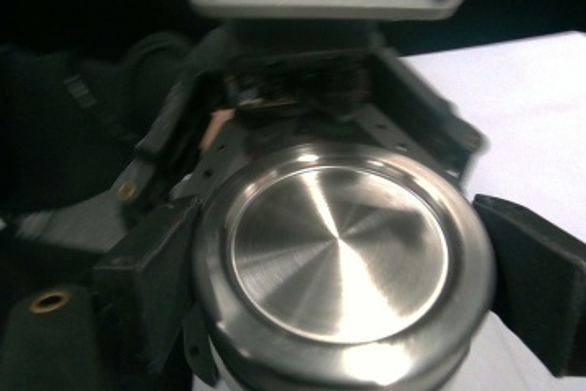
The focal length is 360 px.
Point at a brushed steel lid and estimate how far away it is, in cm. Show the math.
Location: (344, 267)
Endpoints: (196, 266), (492, 266)
Span in pixels = 492 − 196 = 296 px
Actual span ≈ 6.5 cm
Distance = focal length × actual span / span in pixels = 360 × 6.5 / 296 = 7.9 cm
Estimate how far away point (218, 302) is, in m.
0.07
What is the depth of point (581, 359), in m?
0.07
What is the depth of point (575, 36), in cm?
47.2
